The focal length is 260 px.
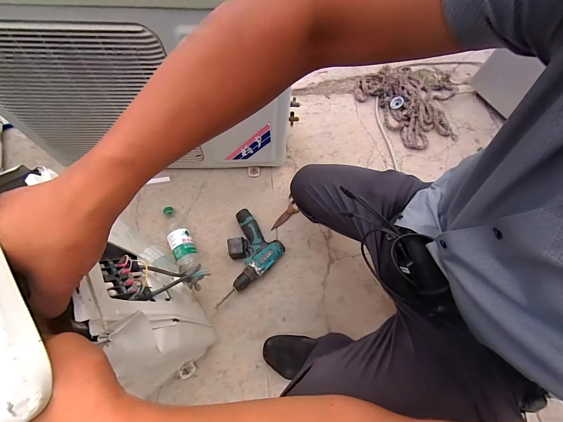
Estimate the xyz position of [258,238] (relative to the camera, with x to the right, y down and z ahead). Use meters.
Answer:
(-0.070, 0.085, 0.793)

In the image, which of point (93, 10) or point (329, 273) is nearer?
point (93, 10)

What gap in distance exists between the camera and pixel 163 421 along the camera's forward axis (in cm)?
17.9

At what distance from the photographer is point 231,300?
748 mm

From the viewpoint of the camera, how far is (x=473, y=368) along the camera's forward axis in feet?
1.148

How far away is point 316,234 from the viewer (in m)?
0.855

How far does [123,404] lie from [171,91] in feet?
0.740

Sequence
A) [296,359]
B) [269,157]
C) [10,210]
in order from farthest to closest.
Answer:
[269,157]
[296,359]
[10,210]

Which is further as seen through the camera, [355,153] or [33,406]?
[355,153]

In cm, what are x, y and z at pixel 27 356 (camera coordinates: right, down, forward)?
(-16.2, 9.2, 16.5)

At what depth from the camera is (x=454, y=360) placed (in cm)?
35.1

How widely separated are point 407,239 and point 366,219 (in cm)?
7.9

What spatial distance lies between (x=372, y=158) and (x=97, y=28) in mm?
870

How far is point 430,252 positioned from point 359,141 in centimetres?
71.9

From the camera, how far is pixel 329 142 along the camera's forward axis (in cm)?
101.8

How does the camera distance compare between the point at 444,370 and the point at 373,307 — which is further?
the point at 373,307

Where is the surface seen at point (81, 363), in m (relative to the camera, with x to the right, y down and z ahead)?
(-0.146, 0.112, 0.190)

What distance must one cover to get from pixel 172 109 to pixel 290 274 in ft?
2.182

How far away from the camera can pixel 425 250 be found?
0.406 m

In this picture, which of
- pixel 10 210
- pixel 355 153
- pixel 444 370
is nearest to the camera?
pixel 10 210

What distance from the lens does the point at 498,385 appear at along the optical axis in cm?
34.1

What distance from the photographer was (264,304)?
2.470 ft

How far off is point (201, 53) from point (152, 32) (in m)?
0.427
